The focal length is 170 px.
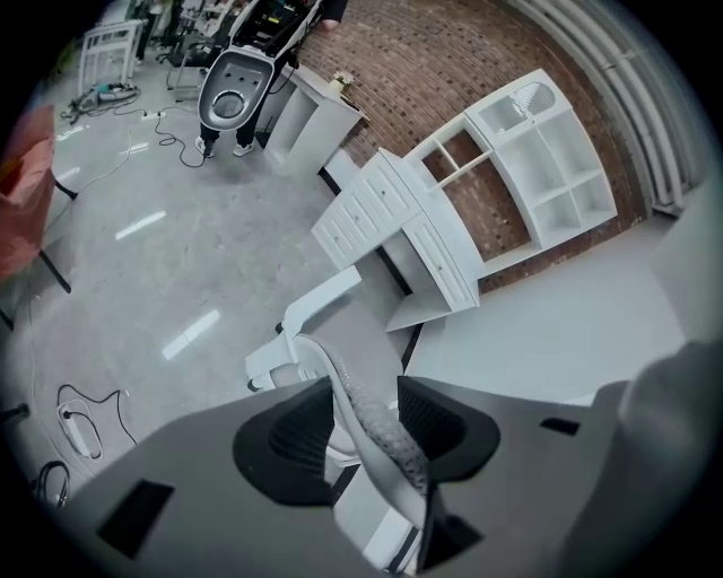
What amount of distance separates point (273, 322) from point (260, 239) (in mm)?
506

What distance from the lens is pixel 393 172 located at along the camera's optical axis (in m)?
0.74

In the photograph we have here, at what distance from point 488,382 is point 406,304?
95.4 centimetres

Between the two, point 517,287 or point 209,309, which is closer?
point 209,309

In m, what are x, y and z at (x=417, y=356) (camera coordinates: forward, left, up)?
(1.300, -0.431, -0.520)

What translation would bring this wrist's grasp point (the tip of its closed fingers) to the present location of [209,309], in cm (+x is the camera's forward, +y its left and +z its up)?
(51.9, 72.2, -2.9)

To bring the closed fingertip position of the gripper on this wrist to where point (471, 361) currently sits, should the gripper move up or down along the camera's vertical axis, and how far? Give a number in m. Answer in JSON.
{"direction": "down", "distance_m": 0.377}

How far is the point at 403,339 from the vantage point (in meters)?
1.49

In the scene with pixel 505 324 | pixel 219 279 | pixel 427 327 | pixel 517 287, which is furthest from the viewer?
pixel 427 327

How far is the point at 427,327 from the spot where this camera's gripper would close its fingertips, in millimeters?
1592

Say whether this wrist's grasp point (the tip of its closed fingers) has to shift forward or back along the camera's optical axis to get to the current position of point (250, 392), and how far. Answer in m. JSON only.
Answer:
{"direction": "forward", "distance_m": 0.517}

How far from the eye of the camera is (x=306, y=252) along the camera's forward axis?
1116 mm

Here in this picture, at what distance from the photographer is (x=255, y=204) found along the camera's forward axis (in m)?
0.96

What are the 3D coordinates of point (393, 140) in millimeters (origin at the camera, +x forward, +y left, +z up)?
(1133, -245, 1261)

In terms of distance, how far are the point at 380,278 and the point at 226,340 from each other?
4.156ft

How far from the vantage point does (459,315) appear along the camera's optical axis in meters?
1.40

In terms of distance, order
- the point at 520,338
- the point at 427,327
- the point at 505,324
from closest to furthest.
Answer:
1. the point at 520,338
2. the point at 505,324
3. the point at 427,327

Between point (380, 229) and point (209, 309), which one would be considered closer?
point (209, 309)

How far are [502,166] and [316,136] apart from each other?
1.30 meters

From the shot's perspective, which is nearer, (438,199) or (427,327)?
(438,199)

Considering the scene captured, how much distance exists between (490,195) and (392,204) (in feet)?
2.87

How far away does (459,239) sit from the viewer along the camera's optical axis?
3.690ft

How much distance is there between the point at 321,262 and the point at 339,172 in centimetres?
100.1

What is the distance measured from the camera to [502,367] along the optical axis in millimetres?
731

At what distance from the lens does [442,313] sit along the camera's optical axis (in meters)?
1.03

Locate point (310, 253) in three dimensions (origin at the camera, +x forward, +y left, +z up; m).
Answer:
(1.131, 0.371, 0.266)

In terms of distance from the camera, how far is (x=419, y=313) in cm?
123.6
